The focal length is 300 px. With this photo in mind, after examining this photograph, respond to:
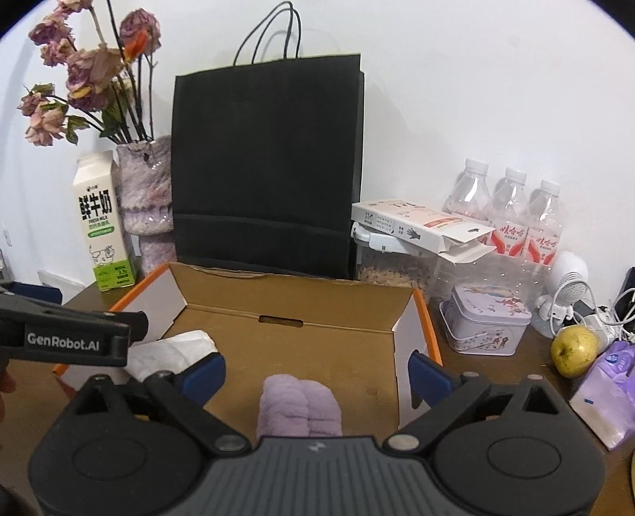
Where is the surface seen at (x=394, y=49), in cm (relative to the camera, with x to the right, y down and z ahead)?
(10.6, -33.0, 30.1)

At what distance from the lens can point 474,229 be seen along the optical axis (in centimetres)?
28.7

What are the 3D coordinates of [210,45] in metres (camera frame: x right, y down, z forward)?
(-0.178, -0.400, 0.342)

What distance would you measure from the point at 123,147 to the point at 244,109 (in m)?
0.201

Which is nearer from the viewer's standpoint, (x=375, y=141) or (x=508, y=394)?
(x=508, y=394)

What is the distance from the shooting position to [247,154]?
32.0 centimetres

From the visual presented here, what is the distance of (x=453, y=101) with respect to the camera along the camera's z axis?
319mm

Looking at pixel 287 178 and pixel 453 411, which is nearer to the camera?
pixel 453 411

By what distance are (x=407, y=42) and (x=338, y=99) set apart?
0.600 feet

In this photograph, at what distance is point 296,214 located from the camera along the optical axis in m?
0.339

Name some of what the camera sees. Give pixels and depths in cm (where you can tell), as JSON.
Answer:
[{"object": "purple fluffy roll", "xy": [300, 409], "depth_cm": 20.1}, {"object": "glove box", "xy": [417, 228], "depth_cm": 29.2}, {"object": "purple tissue pack", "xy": [611, 385]}, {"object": "apple", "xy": [576, 351]}, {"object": "tin", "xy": [486, 324], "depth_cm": 31.3}]

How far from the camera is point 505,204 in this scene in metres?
0.351

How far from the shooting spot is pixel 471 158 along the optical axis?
0.351m

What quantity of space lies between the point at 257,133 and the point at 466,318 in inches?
12.88

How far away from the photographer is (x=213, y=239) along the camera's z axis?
0.382 m

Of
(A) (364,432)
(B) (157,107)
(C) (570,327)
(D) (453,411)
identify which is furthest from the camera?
(B) (157,107)

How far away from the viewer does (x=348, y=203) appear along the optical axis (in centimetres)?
31.2

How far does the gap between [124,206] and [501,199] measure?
1.846 ft
